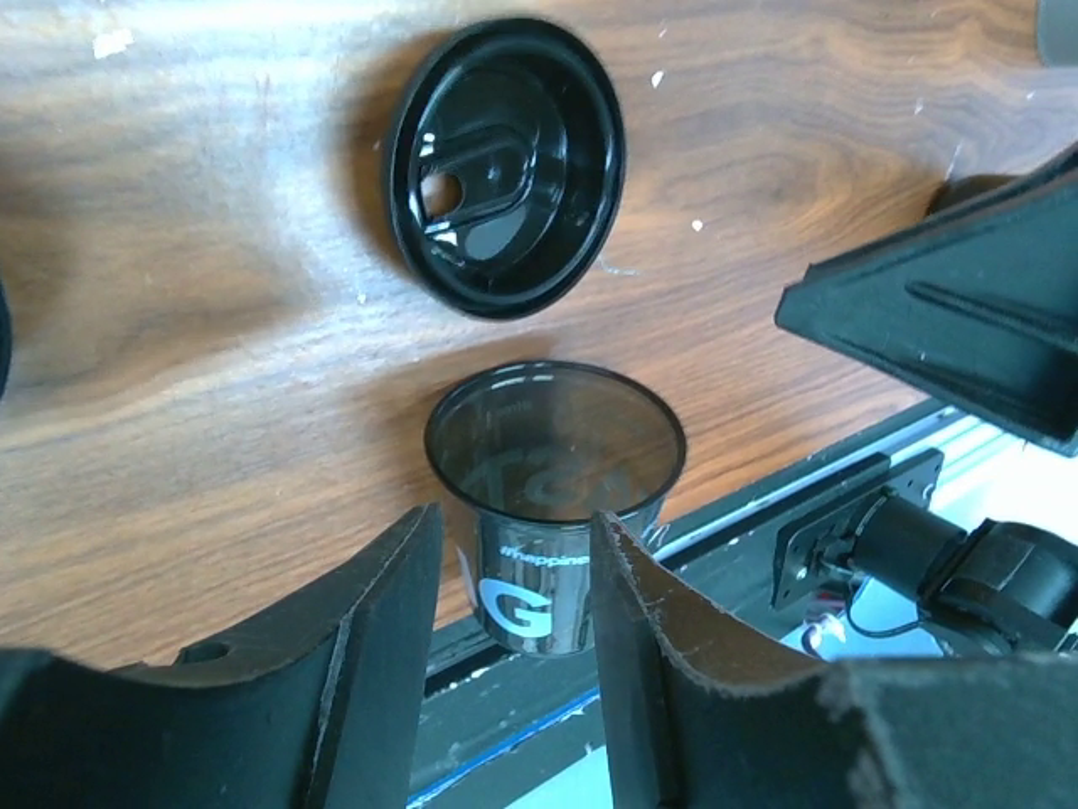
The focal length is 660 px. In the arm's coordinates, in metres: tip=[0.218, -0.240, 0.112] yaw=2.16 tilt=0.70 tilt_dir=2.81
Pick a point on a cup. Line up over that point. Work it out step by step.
Cup: at (544, 445)
Spot straight below the gripper: (359, 376)
Error right in the picture ≈ 0.048 m
Error up in the picture ≈ -0.022 m
Picture right, in the arm's axes = (cos(yaw), sin(yaw)) = (cos(2.16), sin(2.16)) = (-0.556, 0.831)
Picture up, in the arm's axes = (-sin(yaw), cos(yaw)) = (-0.831, -0.556)
Move = error right · picture right + error up · picture up = 0.048 · (-0.556, 0.831) + (-0.022) · (-0.831, -0.556) = (-0.008, 0.052) m
Goal = tip + move = (0.218, -0.240) + (-0.008, 0.052) = (0.210, -0.188) m
Length of the move = √((-0.008)² + 0.052²) = 0.053 m
Lined up to begin with (within 0.02 m)? 0.053 ≥ 0.02, so no
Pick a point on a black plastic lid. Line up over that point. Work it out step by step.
Black plastic lid: at (507, 125)
Spot straight below the gripper: (359, 376)
Error right in the picture ≈ 0.054 m
Error up in the picture ≈ 0.078 m
Picture right, in the arm's axes = (cos(yaw), sin(yaw)) = (cos(2.16), sin(2.16)) = (-0.556, 0.831)
Picture up, in the arm's axes = (-sin(yaw), cos(yaw)) = (-0.831, -0.556)
Move = error right · picture right + error up · picture up = 0.054 · (-0.556, 0.831) + 0.078 · (-0.831, -0.556) = (-0.095, 0.002) m
Goal = tip + move = (0.218, -0.240) + (-0.095, 0.002) = (0.123, -0.238) m
Length of the move = √((-0.095)² + 0.002²) = 0.095 m
Lined up to begin with (within 0.02 m)? 0.095 ≥ 0.02, so no
